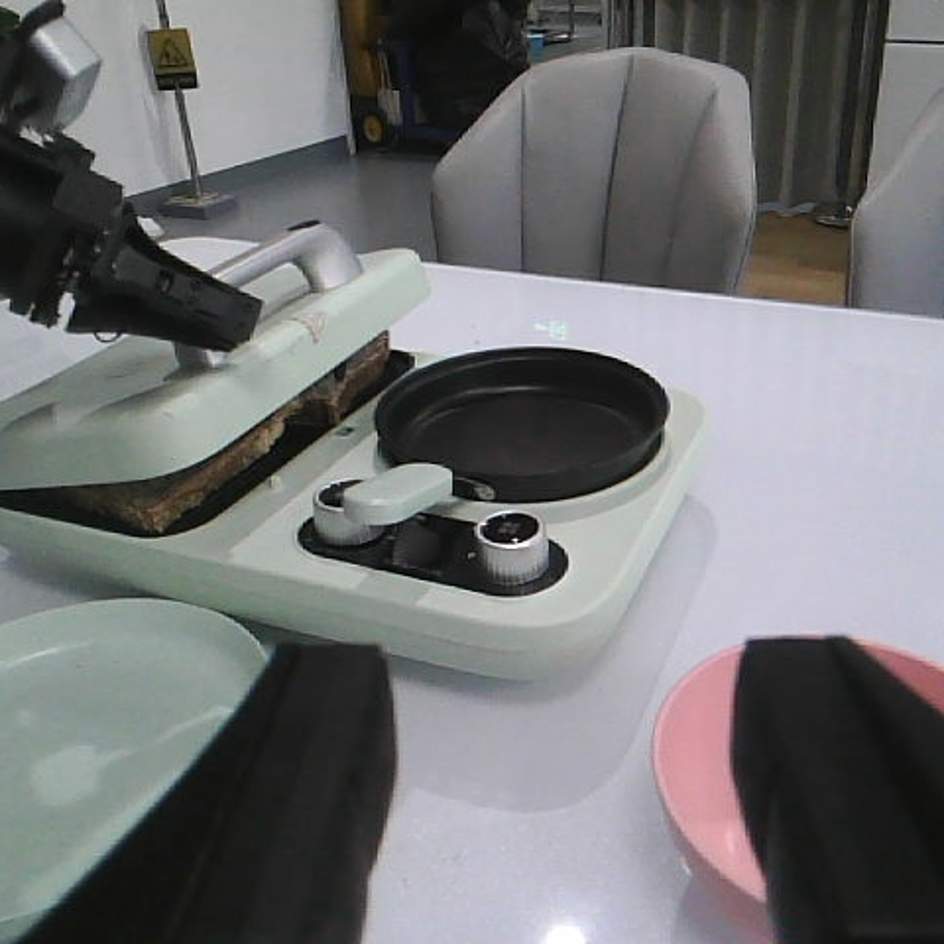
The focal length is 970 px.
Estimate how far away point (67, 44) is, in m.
0.383
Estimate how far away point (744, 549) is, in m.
0.545
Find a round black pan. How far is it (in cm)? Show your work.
Position in the image: (545, 423)
Opposite edges: (376, 424), (661, 424)
Size in pixels = 661 - 376 = 285 px
True size: about 15.6 cm
Distance from the camera = focal length * true size / size in pixels = 970 * 15.6 / 285 = 53.1 cm
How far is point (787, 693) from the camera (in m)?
0.095
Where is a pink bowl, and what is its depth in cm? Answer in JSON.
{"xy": [695, 718], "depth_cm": 36.2}
